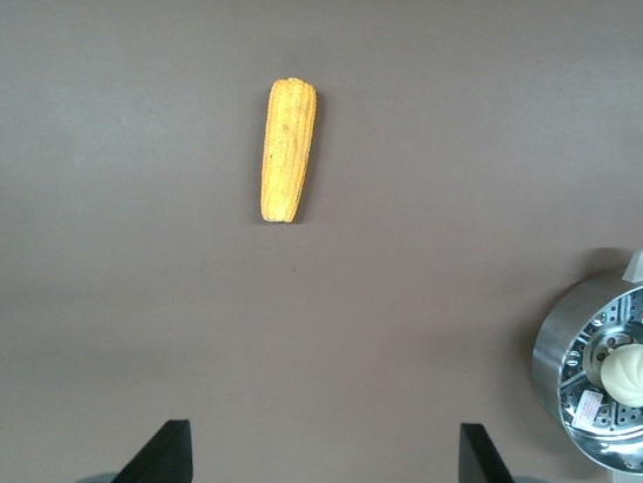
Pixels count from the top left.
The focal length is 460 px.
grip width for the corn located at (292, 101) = 48 mm
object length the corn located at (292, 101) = 152 mm
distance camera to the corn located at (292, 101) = 481 mm
